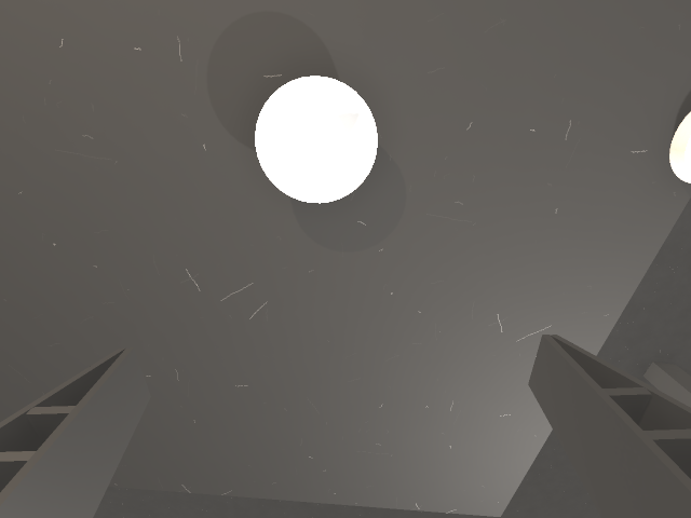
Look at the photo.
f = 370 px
**Question:** Where along the depth axis is the bowl located at 315,139, counting from the camera? Measure in cm.
**Answer:** I'd say 34.7cm.

**Question:** Where along the depth axis is pixel 3,391, counting from the camera? Measure in cm.
**Answer:** I'd say 45.7cm.

**Question:** Where along the depth axis is pixel 583,195, counting from the camera? Measure in cm.
**Answer:** I'd say 38.9cm.

**Question:** Where along the depth axis is pixel 50,151, counting from the camera? Measure in cm.
**Answer:** I'd say 34.2cm.

**Question:** Where along the depth axis is pixel 457,424, counting from the camera? Measure in cm.
**Answer:** I'd say 52.3cm.

